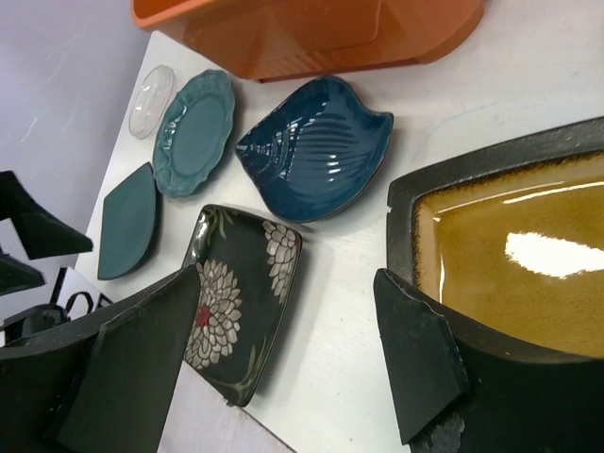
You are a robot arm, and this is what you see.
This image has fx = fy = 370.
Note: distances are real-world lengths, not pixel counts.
The vector from pixel (31, 94) to pixel (68, 72) has a length of 8.5 cm.
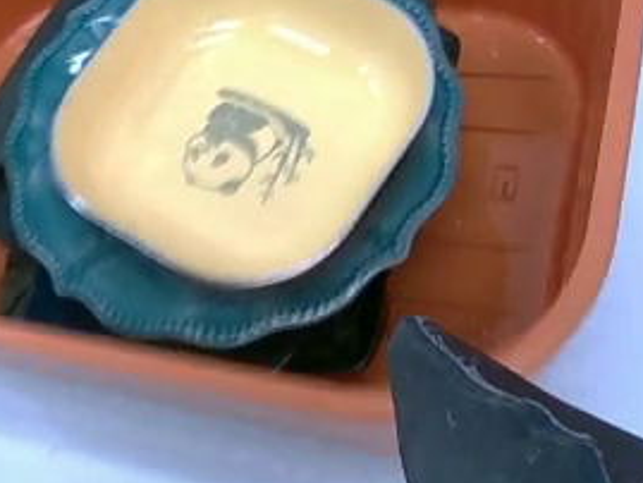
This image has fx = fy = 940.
The vector from pixel (197, 378) to pixel (199, 343) has a length of 7.3 cm.
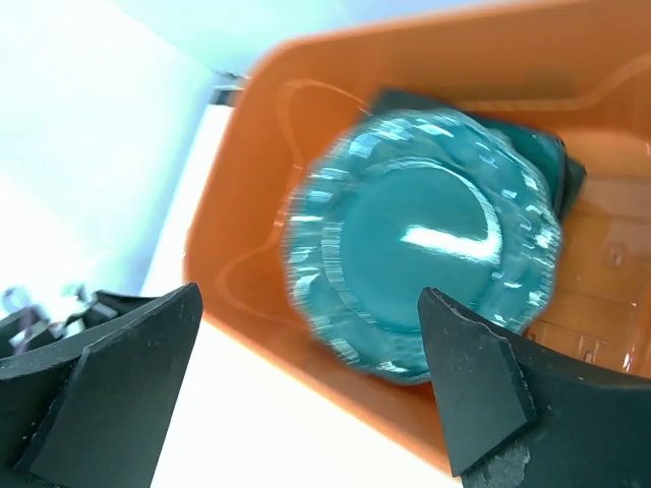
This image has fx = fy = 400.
The vector from pixel (511, 261) to pixel (600, 376) has a length of 19.1 cm.
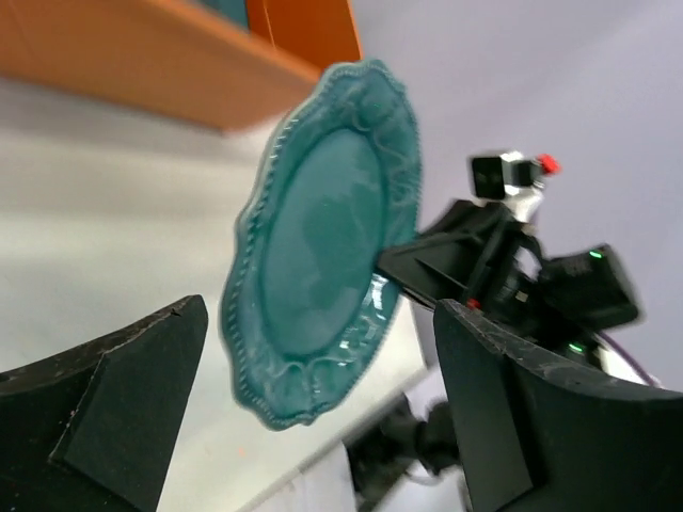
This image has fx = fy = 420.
The vector from pixel (75, 442) to pixel (581, 171) has a length of 82.6 cm.
